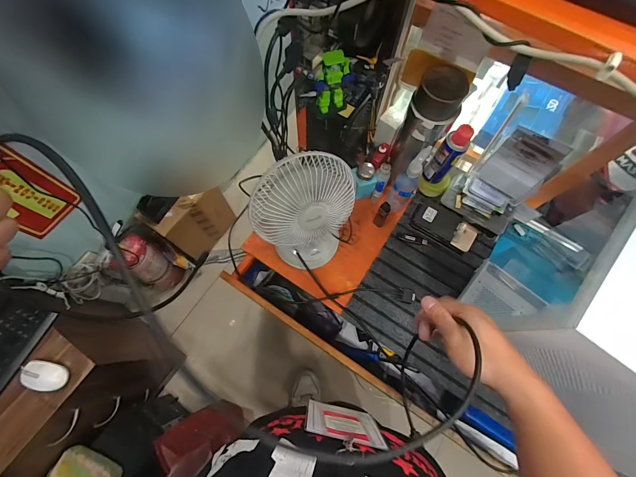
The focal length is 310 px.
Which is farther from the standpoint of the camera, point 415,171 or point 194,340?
point 194,340

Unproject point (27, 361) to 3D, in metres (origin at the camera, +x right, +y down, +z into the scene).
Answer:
(-0.742, 0.315, 0.779)

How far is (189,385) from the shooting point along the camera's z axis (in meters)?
1.418

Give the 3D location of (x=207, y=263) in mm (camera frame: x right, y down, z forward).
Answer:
(-561, 125, 1555)

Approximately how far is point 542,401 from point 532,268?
18.57 inches

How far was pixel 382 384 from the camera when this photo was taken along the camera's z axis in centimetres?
65.9

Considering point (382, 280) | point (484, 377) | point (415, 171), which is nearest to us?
point (484, 377)

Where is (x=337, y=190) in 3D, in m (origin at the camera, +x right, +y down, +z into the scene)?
(0.035, -0.086, 0.551)

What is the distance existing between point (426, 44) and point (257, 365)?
1358 mm

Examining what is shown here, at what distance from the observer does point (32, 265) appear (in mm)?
949

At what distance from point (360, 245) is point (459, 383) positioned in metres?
0.368

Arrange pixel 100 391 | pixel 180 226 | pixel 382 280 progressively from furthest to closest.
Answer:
pixel 180 226, pixel 100 391, pixel 382 280

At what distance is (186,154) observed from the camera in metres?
1.276

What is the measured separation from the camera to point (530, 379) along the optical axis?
1.081ft

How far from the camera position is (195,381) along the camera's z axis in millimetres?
1431

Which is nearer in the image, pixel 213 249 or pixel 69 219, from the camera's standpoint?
pixel 69 219

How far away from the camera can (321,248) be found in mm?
726

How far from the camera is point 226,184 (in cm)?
147.2

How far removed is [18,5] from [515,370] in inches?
43.17

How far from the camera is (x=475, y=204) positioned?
714mm

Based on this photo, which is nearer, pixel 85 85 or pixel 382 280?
pixel 382 280

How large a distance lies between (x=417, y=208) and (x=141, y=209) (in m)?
0.995

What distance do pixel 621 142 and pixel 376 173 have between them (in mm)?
433
